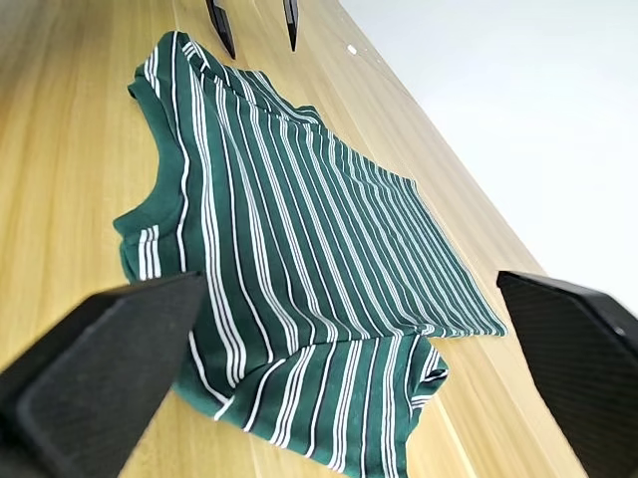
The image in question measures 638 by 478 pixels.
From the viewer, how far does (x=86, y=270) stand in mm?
154

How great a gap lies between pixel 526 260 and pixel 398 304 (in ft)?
1.811

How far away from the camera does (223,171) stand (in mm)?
235

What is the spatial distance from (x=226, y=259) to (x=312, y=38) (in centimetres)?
61.0

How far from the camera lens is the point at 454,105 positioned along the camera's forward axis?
794 mm

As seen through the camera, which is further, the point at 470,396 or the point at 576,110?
the point at 576,110

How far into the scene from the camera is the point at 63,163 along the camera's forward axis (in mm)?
177

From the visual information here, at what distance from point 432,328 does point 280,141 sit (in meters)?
0.244

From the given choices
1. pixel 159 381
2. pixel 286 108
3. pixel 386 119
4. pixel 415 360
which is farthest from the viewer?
pixel 386 119

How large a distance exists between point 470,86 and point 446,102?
0.063m

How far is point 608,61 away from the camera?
604mm

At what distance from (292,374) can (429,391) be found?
127 millimetres

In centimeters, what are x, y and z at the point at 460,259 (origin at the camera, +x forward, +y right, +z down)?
(45.1, 19.9, 0.5)

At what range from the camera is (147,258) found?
0.552 ft

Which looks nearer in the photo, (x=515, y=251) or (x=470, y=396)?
(x=470, y=396)

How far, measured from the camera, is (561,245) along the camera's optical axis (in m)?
0.696

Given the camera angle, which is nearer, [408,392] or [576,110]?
[408,392]

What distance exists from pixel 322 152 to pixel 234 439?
1.024 ft

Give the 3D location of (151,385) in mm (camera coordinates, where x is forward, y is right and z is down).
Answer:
(64, -37, 27)

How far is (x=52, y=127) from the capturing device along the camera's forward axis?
0.609 ft

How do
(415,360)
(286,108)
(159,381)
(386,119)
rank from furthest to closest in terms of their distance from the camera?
(386,119) → (286,108) → (415,360) → (159,381)

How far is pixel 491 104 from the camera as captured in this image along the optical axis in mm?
745

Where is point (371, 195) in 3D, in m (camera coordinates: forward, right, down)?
(0.389, 0.058, -0.077)
